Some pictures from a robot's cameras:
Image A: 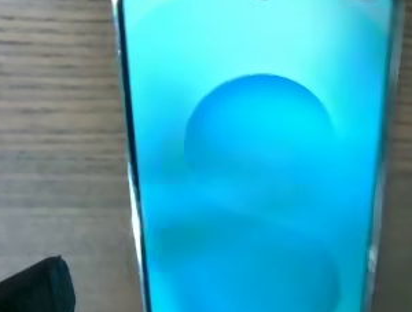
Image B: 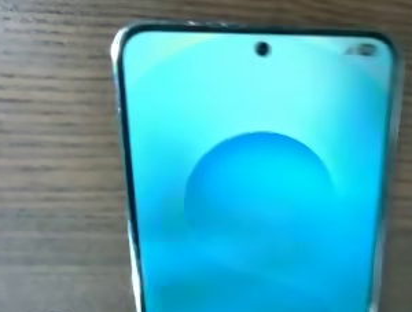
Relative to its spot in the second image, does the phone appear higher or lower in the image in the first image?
higher
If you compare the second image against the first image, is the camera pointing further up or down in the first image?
down
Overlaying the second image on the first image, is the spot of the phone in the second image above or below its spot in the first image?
below
